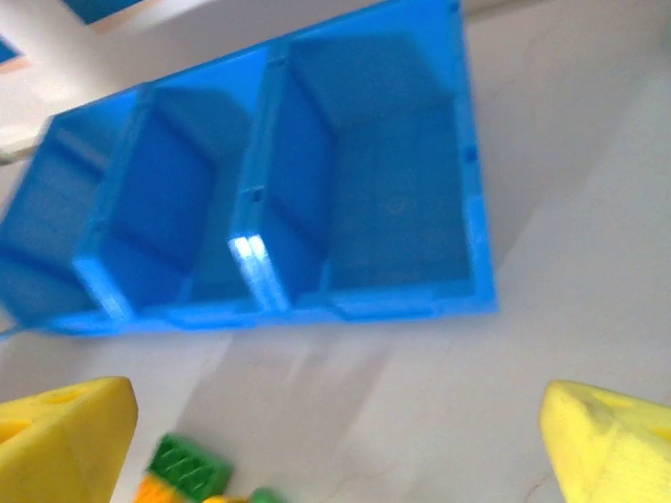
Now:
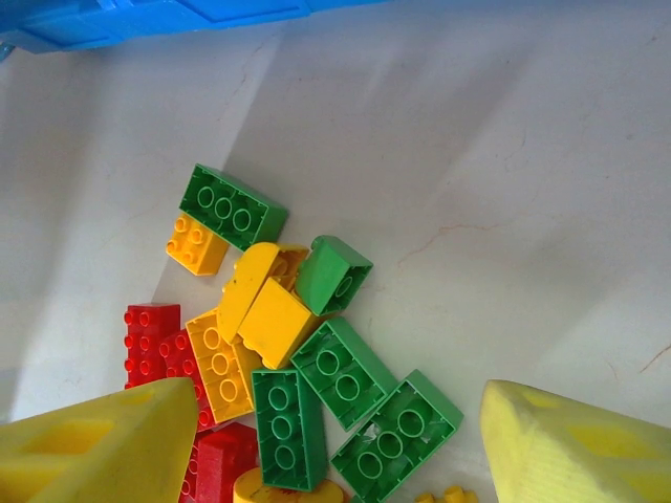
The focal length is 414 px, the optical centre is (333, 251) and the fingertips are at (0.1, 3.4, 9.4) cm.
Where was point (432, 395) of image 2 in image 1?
out of view
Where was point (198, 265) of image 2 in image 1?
out of view
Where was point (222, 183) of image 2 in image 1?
[181, 449]
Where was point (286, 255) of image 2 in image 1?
out of view
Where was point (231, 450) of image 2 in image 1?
out of view
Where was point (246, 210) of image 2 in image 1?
[198, 471]
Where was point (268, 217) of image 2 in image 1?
[216, 475]
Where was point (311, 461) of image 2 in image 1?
out of view
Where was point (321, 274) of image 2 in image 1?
out of view
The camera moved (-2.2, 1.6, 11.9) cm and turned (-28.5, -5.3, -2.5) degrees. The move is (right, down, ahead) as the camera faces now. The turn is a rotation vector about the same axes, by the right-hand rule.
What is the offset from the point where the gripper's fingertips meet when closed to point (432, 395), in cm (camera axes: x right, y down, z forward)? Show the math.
In image 1: out of view, so can't triangulate
Estimated depth ≈ 19.6 cm
Right of the camera = (x - centre x) · depth / focal length = (432 - 333) · 19.6 / 414 = 4.7 cm
Down from the camera = (y - centre y) · depth / focal length = (395 - 251) · 19.6 / 414 = 6.8 cm
Offset = (right, down, depth) - fingertips = (4.7, 6.8, 19.6) - (0.1, 3.4, 9.4) = (4.6, 3.4, 10.2) cm
Between the fingers? no
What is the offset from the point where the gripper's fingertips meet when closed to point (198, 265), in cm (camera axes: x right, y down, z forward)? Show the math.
In image 1: out of view, so can't triangulate
Estimated depth ≈ 25.7 cm
Right of the camera = (x - centre x) · depth / focal length = (198 - 333) · 25.7 / 414 = -8.4 cm
Down from the camera = (y - centre y) · depth / focal length = (265 - 251) · 25.7 / 414 = 0.9 cm
Offset = (right, down, depth) - fingertips = (-8.4, 0.9, 25.7) - (0.1, 3.4, 9.4) = (-8.5, -2.5, 16.3) cm
Between the fingers? no
